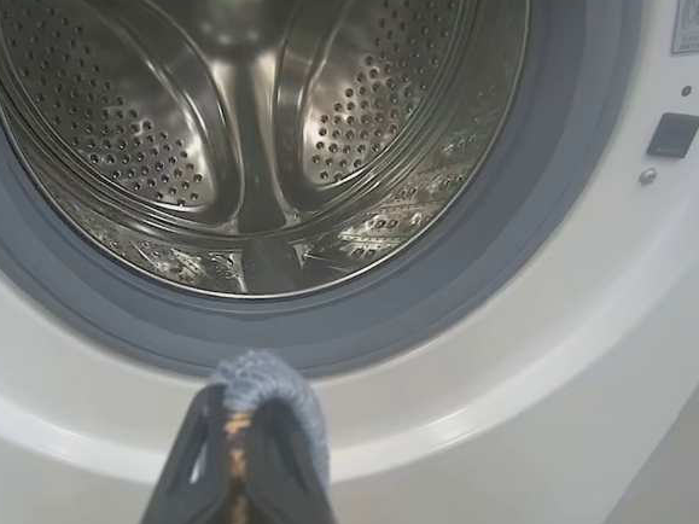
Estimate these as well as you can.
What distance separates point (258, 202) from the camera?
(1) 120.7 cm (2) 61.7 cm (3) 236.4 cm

2

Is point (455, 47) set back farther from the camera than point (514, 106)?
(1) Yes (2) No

1

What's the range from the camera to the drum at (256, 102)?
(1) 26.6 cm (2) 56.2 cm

2

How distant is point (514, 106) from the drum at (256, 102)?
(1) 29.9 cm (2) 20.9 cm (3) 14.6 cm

1

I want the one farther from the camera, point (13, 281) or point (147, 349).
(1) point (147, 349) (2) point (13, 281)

1

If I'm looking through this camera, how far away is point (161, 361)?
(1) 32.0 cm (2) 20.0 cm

1

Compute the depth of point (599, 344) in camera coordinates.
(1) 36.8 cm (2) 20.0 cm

1

